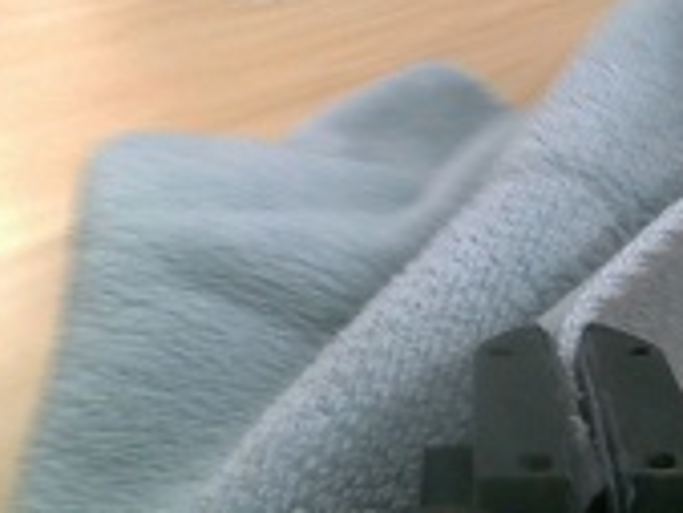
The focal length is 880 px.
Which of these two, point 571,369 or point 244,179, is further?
point 244,179

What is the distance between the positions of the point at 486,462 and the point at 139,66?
361 millimetres

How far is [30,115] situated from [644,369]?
321mm

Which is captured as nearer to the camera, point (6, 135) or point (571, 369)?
point (571, 369)

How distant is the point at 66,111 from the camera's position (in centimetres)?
37.3

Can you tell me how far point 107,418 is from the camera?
22.4 centimetres

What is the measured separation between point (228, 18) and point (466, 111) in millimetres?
153

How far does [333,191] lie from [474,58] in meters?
0.20

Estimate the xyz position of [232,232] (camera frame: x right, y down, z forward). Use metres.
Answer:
(-0.031, -0.007, 0.270)

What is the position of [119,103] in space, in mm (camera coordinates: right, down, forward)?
(-88, -61, 383)

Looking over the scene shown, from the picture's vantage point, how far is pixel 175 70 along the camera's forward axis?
0.41 meters

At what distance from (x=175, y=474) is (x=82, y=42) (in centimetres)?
26.3

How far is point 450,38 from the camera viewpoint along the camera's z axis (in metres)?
0.48

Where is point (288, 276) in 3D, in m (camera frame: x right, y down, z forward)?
(-0.014, 0.006, 0.259)

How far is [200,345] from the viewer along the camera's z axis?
9.49 inches

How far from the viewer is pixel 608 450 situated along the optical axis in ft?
0.26

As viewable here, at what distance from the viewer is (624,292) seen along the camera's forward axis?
12.6 centimetres

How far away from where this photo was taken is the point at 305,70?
43.0 cm

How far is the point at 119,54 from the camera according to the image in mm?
417
